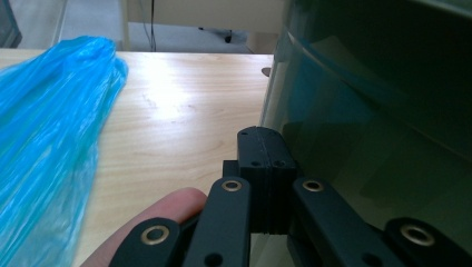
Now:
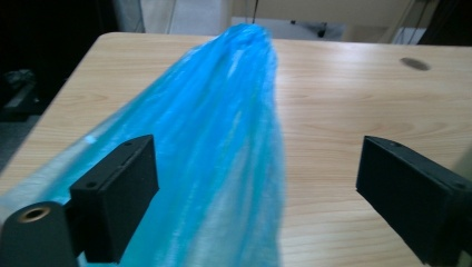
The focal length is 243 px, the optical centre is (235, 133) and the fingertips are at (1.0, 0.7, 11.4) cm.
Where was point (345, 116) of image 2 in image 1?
[189, 136]
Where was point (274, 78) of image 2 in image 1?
[110, 99]
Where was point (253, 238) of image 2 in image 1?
out of view
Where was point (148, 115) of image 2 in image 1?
out of view
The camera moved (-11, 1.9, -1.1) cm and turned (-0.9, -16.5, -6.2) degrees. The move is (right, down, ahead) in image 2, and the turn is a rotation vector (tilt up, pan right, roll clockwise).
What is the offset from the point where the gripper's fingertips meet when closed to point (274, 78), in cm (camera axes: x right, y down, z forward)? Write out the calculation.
Match in image 1: (110, 99)
Lens distortion: small
With the camera's turn undone = (110, 99) rotated by (0.9, 16.5, 6.2) degrees = (193, 90)
Disparity in x = 193 - 274 = -81 px
Pixels from centre = 193 - 235 = -42 px
Depth = (focal length · move right - pixels from centre · move ahead) / disparity = (243 · (-11) - (-42) · (-1.1)) / (-81) = (-2673 - 46.2) / (-81) = -2719.2 / (-81) = 33.6 cm
Right of the camera = (x - centre x) · depth / focal length = (274 - 235) · 33.6 / 243 = 5.4 cm
Down from the camera = (y - centre y) · depth / focal length = (78 - 133) · 33.6 / 243 = -7.6 cm
Offset = (right, down, depth) - fingertips = (5.4, -7.6, 33.6) - (1.0, 0.7, 11.4) = (4.4, -8.3, 22.2) cm
Is that point where the fingertips would close? no
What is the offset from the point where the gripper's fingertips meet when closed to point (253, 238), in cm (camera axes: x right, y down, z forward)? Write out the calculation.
Match in image 1: out of view, so can't triangulate
Depth ≈ 17.9 cm
Right of the camera = (x - centre x) · depth / focal length = (253 - 235) · 17.9 / 243 = 1.3 cm
Down from the camera = (y - centre y) · depth / focal length = (238 - 133) · 17.9 / 243 = 7.7 cm
Offset = (right, down, depth) - fingertips = (1.3, 7.7, 17.9) - (1.0, 0.7, 11.4) = (0.3, 7.0, 6.5) cm
Is that point where the fingertips would close? no
